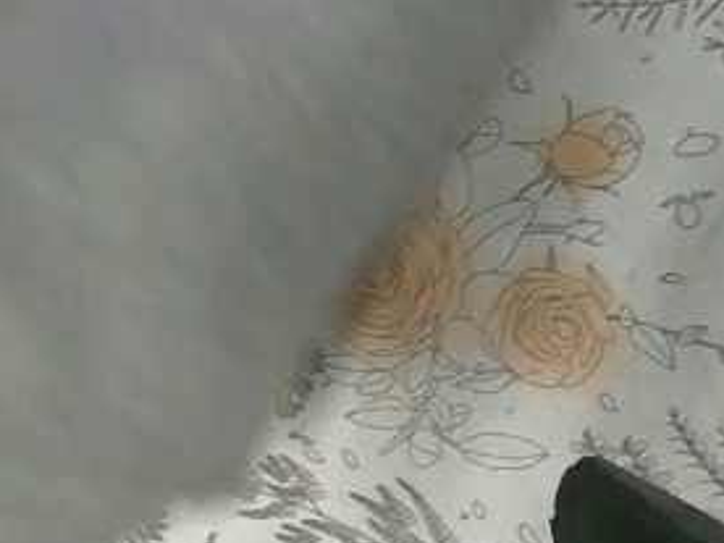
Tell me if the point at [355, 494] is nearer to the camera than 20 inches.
yes
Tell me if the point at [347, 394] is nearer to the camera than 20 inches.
yes
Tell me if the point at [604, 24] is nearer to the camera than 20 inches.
yes
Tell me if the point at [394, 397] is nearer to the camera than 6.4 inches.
no
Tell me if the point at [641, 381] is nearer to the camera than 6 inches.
no
